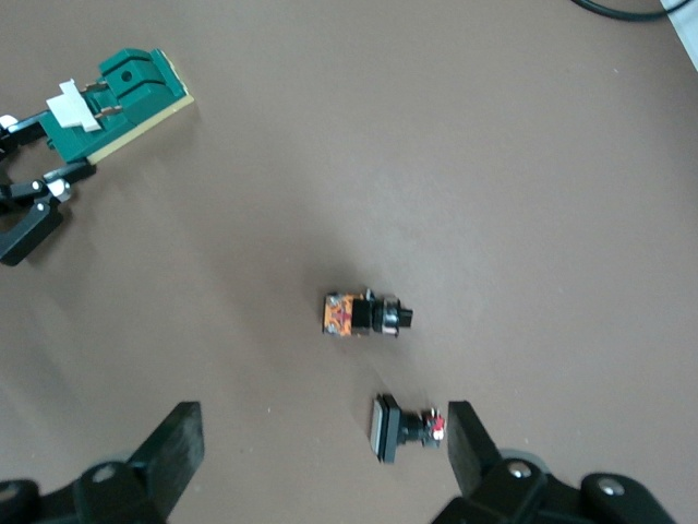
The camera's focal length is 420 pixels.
In tool coordinates, the vertical delta from the gripper's pointing axis to the load switch at pixel (115, 98) is 17.5 centimetres up.
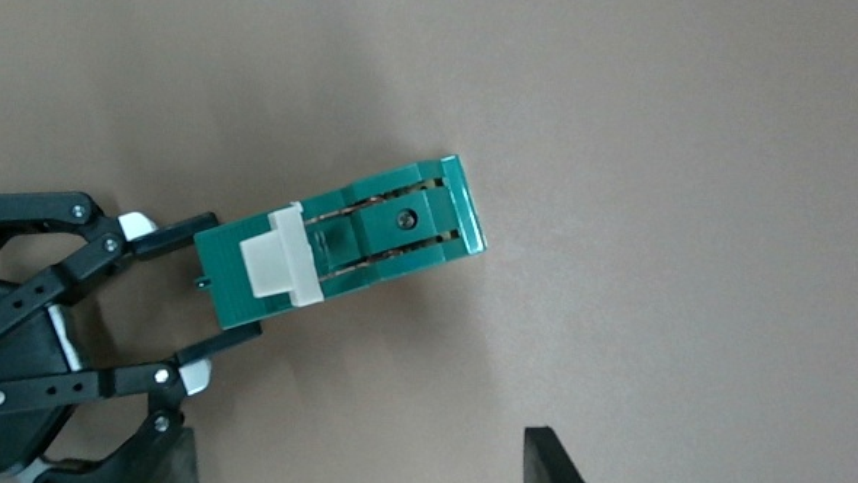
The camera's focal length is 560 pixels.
In tool coordinates, the vertical delta from the gripper's pointing axis to the switch at pixel (351, 242) is 5.2 centimetres up.
